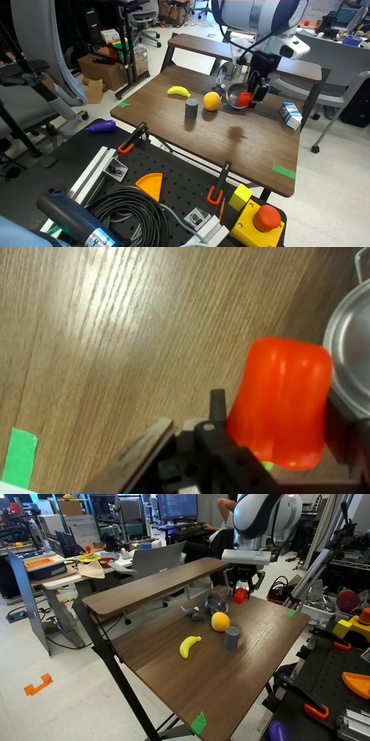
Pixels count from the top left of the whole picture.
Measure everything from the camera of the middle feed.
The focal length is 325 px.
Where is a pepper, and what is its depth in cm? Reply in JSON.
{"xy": [283, 392], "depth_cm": 14.8}
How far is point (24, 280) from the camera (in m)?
0.23
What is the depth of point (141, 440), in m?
0.12
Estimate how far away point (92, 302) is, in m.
0.23
